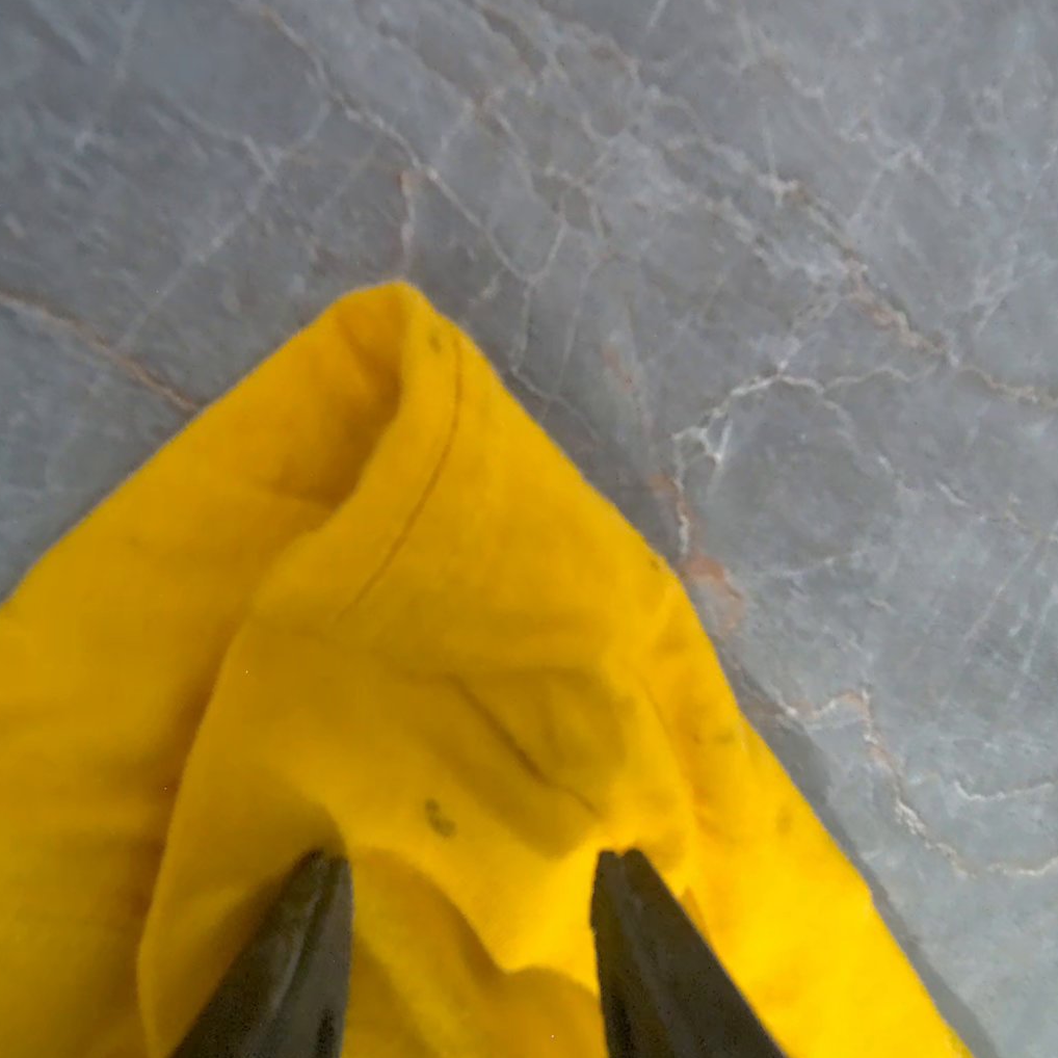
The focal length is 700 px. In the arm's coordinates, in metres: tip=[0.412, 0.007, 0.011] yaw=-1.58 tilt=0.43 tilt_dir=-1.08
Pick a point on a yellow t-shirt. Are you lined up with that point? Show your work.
Yellow t-shirt: pixel (353, 640)
Spot straight below the gripper: (470, 876)
Offset right in the picture ≈ -0.014 m
Offset up in the picture ≈ 0.036 m
Picture right, in the arm's axes = (cos(yaw), sin(yaw)) = (cos(-1.58), sin(-1.58)) = (-0.009, -1.000)
Picture up, in the arm's axes = (-sin(yaw), cos(yaw)) = (1.000, -0.009)
Move = offset right · picture right + offset up · picture up = -0.014 · (-0.009, -1.000) + 0.036 · (1.000, -0.009) = (0.036, 0.014) m
Target = tip + move = (0.412, 0.007) + (0.036, 0.014) = (0.448, 0.021) m
Length of the move = √(0.036² + 0.014²) = 0.039 m
Lined up (within 0.02 m)? 0.039 ≥ 0.02, so no
